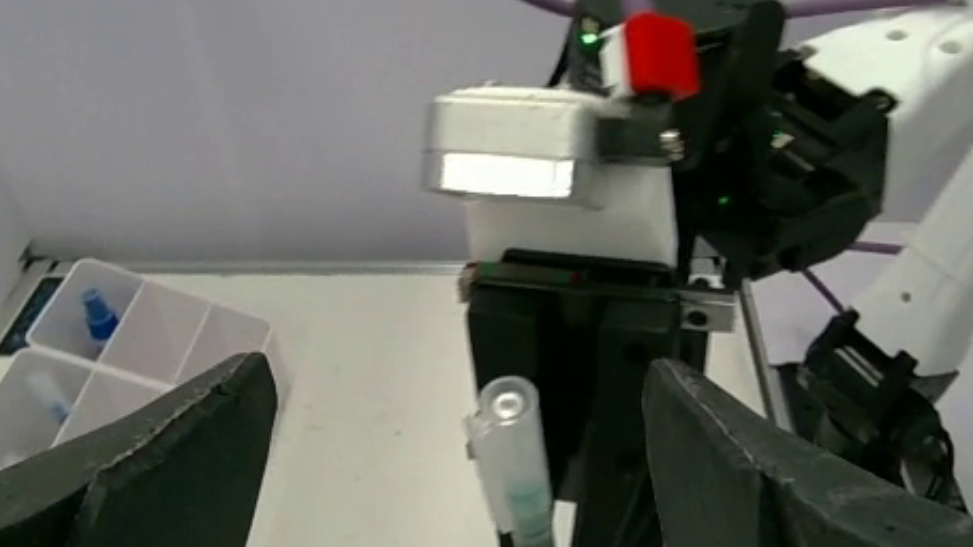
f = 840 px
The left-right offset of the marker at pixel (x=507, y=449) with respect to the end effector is 0.010 meters right.
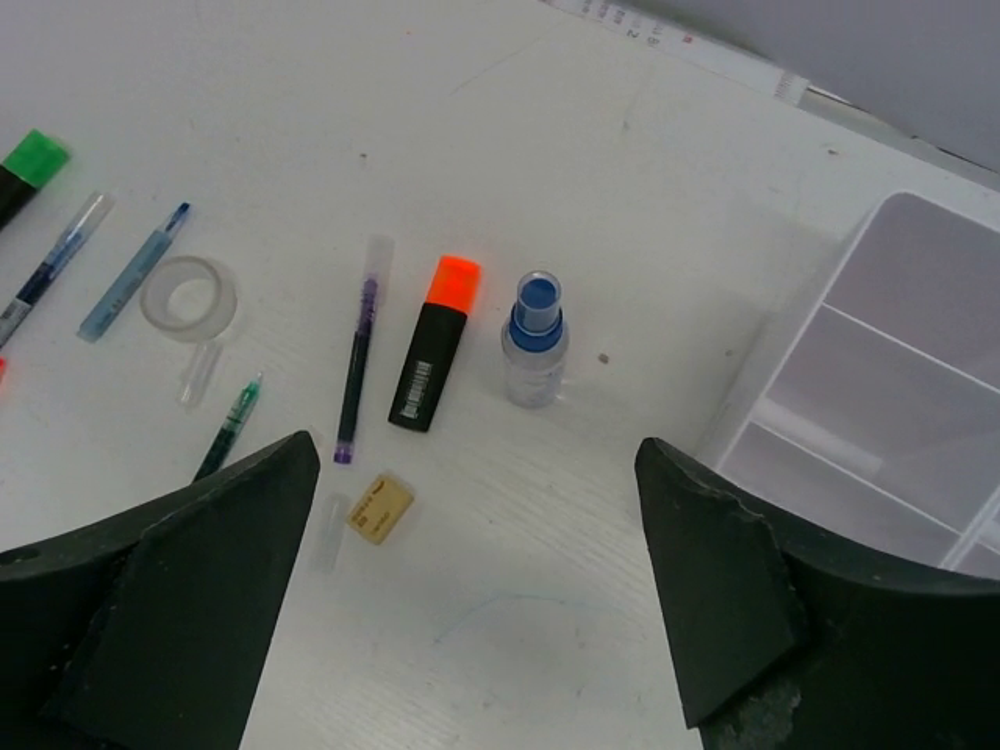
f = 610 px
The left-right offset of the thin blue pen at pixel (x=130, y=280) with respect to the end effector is 0.226 meters left.
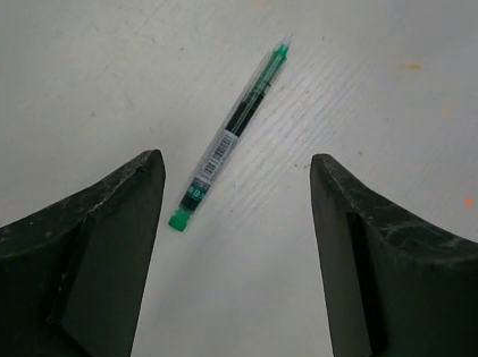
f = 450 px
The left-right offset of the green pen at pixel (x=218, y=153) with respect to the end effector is 0.013 meters left.
